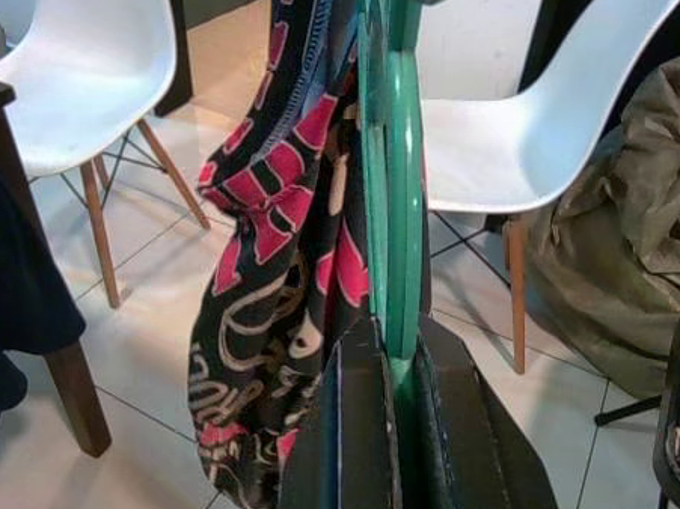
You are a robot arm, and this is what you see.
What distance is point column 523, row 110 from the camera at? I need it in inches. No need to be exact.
46 inches
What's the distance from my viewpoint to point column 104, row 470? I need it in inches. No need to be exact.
40 inches
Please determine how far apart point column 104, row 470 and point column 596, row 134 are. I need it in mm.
953 millimeters
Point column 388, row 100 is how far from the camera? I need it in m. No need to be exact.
0.08 meters
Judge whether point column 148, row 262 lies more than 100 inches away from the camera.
no
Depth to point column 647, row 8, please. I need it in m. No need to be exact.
0.88 meters
